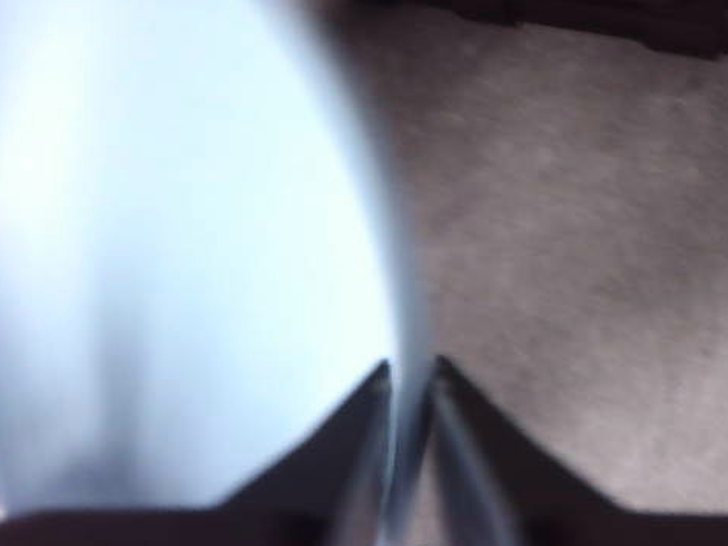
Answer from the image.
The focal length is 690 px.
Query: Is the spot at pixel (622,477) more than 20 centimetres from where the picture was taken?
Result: yes
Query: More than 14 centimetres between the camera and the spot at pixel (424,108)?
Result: yes
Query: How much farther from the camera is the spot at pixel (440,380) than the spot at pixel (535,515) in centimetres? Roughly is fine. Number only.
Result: 4
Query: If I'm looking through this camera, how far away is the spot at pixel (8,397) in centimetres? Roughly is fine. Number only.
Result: 20
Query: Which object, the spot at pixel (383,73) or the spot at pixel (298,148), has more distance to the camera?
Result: spot at pixel (383,73)
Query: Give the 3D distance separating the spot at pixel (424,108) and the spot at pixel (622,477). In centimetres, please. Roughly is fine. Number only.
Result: 16
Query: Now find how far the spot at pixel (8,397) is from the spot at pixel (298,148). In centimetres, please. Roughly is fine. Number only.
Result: 11
